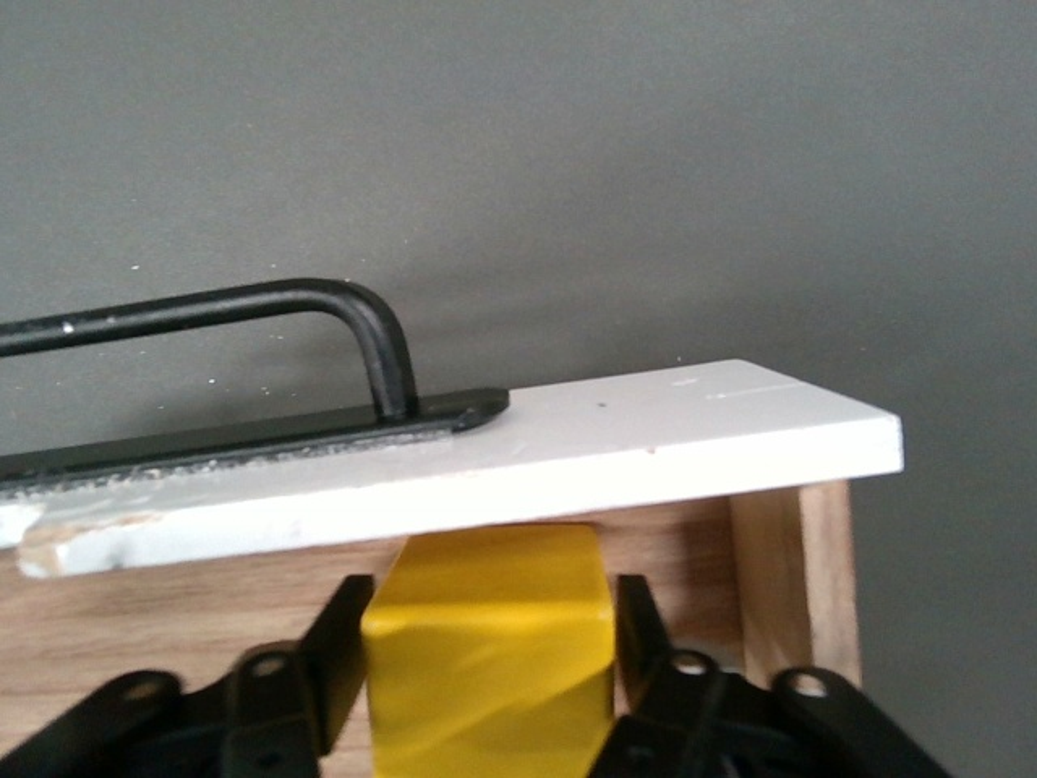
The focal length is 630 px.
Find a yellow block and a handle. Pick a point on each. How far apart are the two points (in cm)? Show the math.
Yellow block: pixel (488, 624), depth ≈ 12.0 cm
Handle: pixel (347, 300), depth ≈ 13.1 cm
Difference in the image plane ≈ 7.1 cm
Depth difference = 13.1 − 12.0 = 1.1 cm
Straight-line distance = √(difference in the image plane² + depth difference²) = √(7.1² + 1.1²) = 7.2 cm
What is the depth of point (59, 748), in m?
0.092
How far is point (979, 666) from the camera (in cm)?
29.9
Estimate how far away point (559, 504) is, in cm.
10.4
